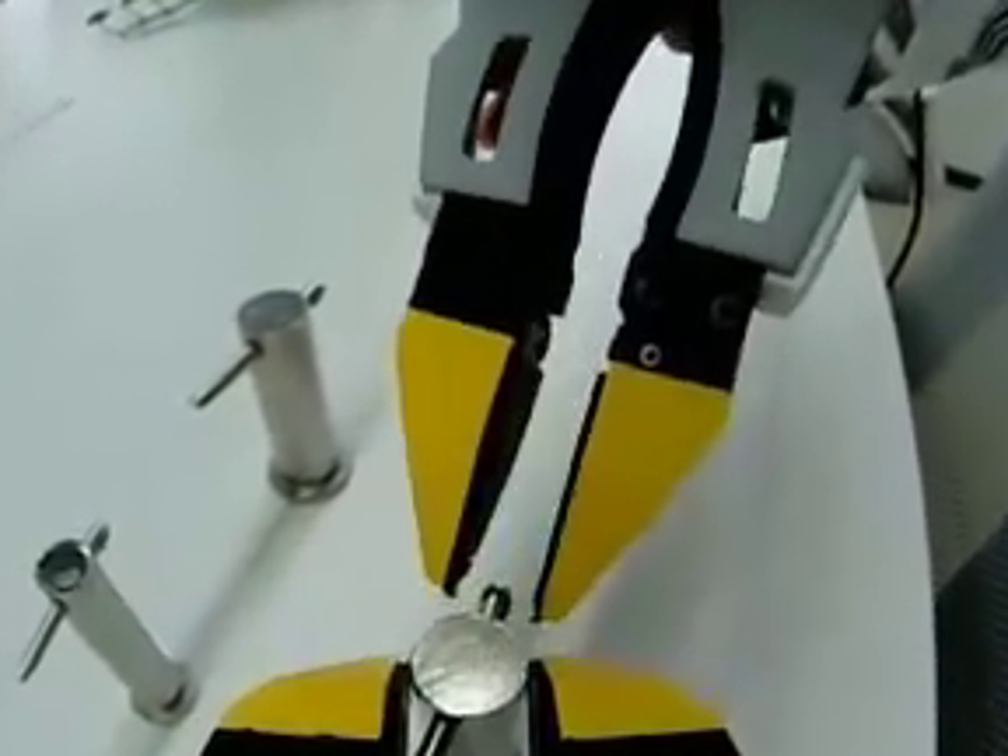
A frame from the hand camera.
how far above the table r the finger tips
~5.9 centimeters.
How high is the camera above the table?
~17.8 centimeters.
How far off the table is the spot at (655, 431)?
~9.3 centimeters.
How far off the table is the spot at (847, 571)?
~0.0 centimeters.
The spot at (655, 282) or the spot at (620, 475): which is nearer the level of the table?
The spot at (620, 475).
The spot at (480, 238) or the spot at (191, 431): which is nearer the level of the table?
The spot at (191, 431).
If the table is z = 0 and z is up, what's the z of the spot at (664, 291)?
~10.9 centimeters.
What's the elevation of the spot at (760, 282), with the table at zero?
~11.2 centimeters.
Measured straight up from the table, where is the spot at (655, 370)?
~10.0 centimeters.
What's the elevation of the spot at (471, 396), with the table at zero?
~9.1 centimeters.
